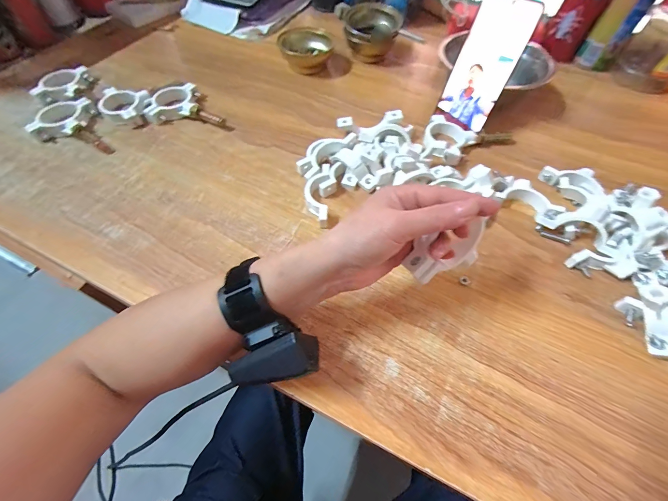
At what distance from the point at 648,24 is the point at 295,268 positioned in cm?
74.4

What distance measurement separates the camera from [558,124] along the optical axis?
1.613ft

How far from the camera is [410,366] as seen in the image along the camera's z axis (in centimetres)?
27.9

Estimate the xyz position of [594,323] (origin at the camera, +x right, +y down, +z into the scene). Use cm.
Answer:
(26.0, 7.3, 30.4)

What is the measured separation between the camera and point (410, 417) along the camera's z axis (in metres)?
0.26

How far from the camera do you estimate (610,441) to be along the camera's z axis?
25.3 centimetres

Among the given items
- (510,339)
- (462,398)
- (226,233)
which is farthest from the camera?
(226,233)

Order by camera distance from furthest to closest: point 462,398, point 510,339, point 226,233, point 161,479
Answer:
1. point 161,479
2. point 226,233
3. point 510,339
4. point 462,398

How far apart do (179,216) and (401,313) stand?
11.08 inches

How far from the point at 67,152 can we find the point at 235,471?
50.3 cm

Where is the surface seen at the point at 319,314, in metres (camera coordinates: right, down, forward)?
(-0.014, 0.063, 0.303)

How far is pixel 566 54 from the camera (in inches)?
22.19

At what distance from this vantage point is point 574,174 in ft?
1.27

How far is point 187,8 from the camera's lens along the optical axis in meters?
0.64

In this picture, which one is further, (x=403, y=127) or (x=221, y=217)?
(x=403, y=127)

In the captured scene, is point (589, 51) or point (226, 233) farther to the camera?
point (589, 51)

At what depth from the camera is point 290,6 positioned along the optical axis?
659 millimetres

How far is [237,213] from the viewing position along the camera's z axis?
1.220 ft

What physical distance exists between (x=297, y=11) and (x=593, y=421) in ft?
2.76

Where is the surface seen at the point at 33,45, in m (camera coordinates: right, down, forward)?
(-0.556, -0.380, 0.564)

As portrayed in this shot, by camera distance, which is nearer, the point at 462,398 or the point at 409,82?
the point at 462,398

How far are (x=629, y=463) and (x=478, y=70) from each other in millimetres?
453

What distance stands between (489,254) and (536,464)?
0.637 feet
